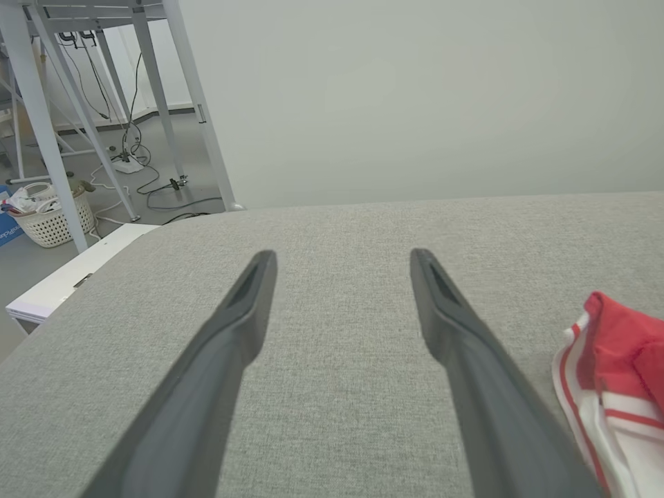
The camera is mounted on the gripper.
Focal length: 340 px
**the depth at pixel (225, 326)? I need it in centimetres.**
roughly 7.5 cm

**does pixel (635, 143) exceed 30 cm in distance from the camera
Answer yes or no.**
yes

**Which is closest to the camera between pixel (194, 43) and pixel (277, 226)?**
pixel (277, 226)

**Any idea how far pixel (225, 326) is from pixel (160, 261)? I need it in centimetres.**
roughly 34.4 cm

